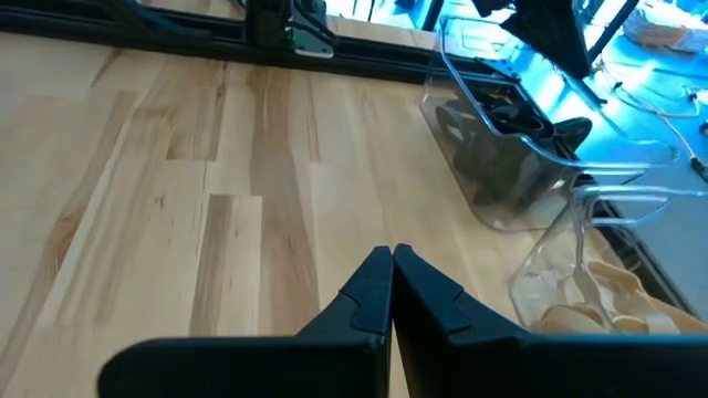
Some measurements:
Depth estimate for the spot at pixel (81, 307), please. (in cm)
22.8 cm
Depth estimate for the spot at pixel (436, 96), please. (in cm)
44.4 cm
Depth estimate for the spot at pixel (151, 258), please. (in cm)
26.1 cm
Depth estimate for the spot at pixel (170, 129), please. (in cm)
34.8 cm
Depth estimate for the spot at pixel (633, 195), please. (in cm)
28.1 cm
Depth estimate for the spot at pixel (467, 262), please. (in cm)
32.4 cm
